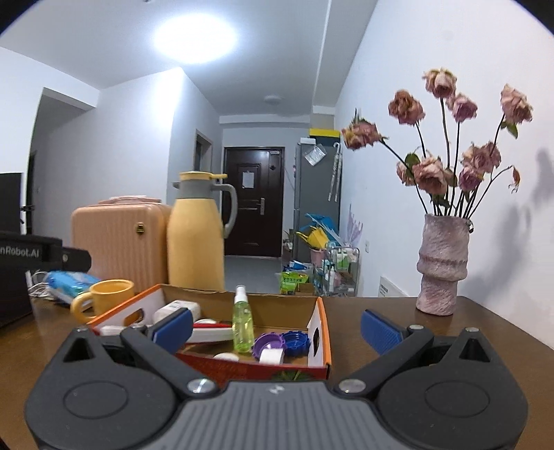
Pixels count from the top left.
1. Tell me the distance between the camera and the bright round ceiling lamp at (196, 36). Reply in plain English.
In camera coordinates, the bright round ceiling lamp at (196, 36) has a depth of 6.1 ft.
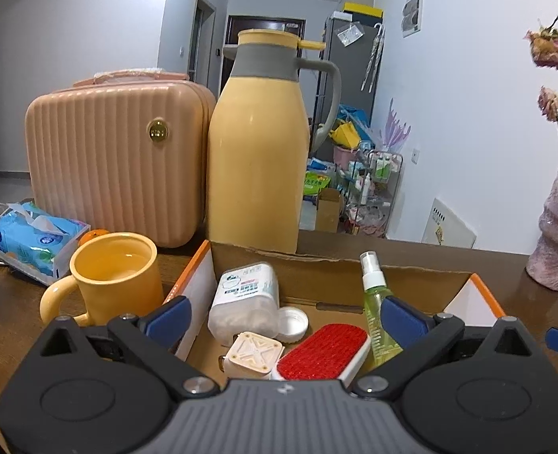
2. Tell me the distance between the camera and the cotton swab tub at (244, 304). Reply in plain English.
In camera coordinates, the cotton swab tub at (244, 304) has a depth of 0.9 ft.
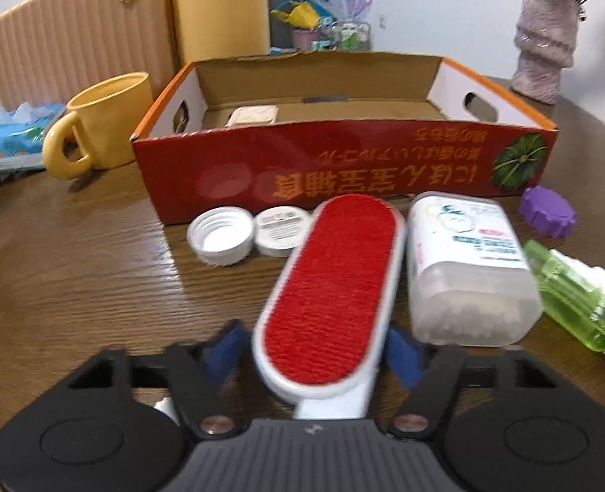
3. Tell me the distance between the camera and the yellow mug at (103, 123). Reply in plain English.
In camera coordinates, the yellow mug at (103, 123) has a depth of 0.9 ft.
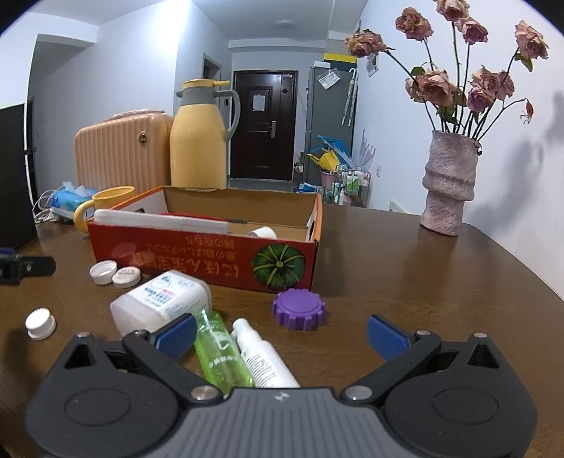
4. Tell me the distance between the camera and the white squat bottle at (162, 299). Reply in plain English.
In camera coordinates, the white squat bottle at (162, 299) has a depth of 0.7 ft.
